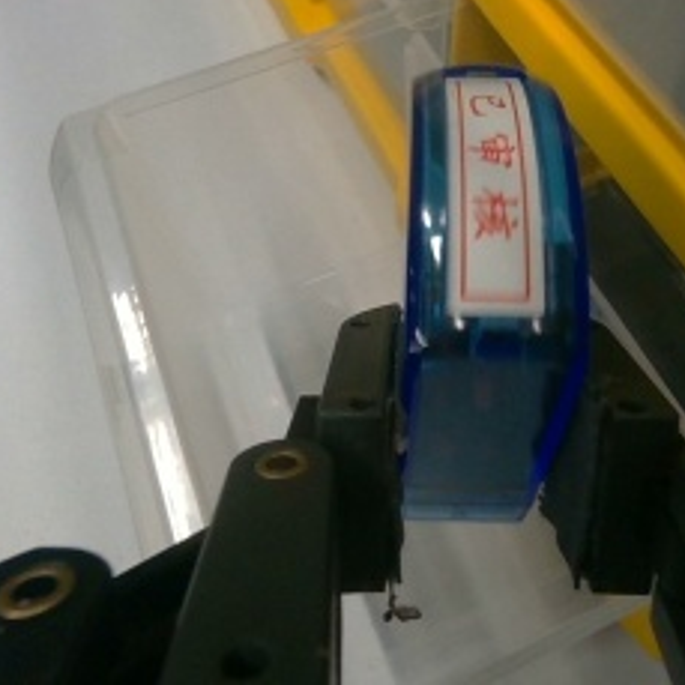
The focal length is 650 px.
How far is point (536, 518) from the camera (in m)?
0.19
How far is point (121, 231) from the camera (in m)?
0.11
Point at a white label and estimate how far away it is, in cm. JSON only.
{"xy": [495, 171], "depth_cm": 7.9}
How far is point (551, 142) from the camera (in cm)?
8.3
